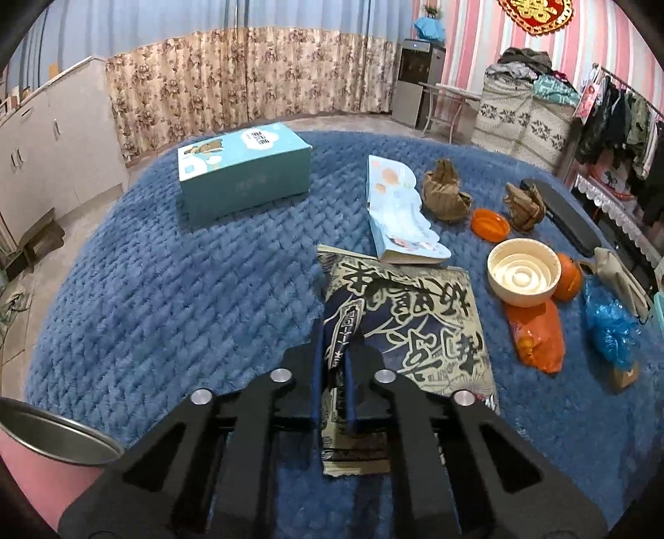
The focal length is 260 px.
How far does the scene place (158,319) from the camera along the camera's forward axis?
121mm

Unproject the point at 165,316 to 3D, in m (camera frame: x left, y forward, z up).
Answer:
(0.096, 0.123, -0.030)

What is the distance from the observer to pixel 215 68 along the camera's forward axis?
54.73 inches

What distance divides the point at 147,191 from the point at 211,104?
198.6 cm

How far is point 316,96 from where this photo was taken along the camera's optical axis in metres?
2.113

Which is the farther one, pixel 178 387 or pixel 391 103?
pixel 391 103

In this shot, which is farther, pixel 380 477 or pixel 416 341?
pixel 416 341

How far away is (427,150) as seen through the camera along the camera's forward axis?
1.007 ft

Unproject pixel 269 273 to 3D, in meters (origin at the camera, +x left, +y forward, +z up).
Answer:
(0.038, 0.154, -0.005)

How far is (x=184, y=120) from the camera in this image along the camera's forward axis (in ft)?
5.092

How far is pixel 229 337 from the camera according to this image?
0.122 metres

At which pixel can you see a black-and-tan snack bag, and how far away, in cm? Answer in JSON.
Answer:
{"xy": [415, 324], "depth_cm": 12.2}

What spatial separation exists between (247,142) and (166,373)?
0.601 feet

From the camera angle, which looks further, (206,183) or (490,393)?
(206,183)

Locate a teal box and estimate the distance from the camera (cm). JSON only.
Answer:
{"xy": [245, 170], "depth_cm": 17.5}

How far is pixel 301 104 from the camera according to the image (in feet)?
6.904

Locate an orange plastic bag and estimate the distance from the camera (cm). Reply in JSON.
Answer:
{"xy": [535, 336], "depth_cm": 12.3}

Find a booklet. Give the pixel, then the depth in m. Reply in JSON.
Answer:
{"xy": [398, 216], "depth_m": 0.200}

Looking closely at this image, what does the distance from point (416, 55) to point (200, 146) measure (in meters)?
2.810

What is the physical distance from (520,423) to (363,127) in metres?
2.421

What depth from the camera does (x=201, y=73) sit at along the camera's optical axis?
4.459ft

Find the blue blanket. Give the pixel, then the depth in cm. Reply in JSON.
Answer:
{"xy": [165, 290], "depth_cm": 13.5}
